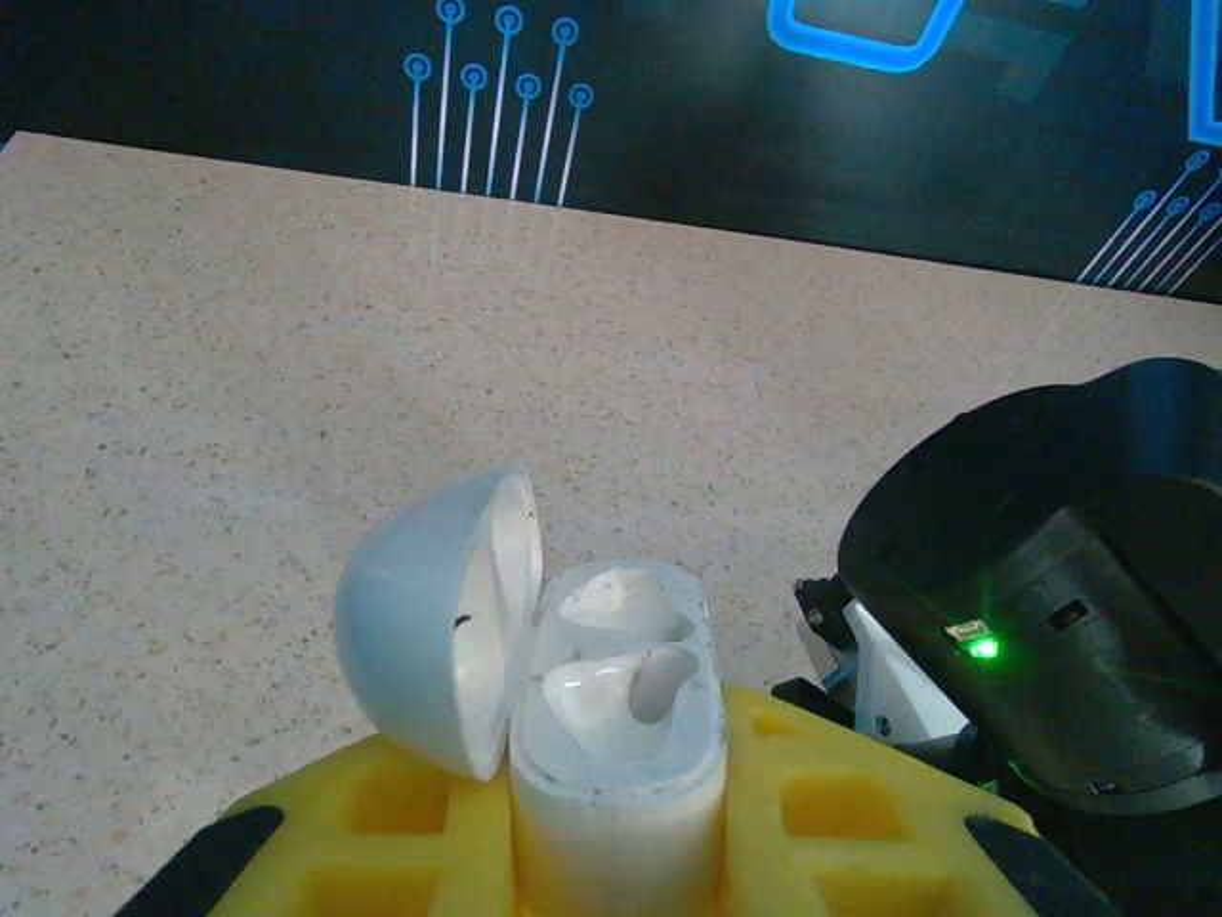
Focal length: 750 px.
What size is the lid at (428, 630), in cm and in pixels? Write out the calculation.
Actual span ≈ 2.7 cm
Edges: (403, 745), (462, 483)
Span in the image = √((462 − 403)² + (745 − 483)²) = 269 px
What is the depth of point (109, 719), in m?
0.280
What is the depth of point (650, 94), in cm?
52.2
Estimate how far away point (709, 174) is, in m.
0.575
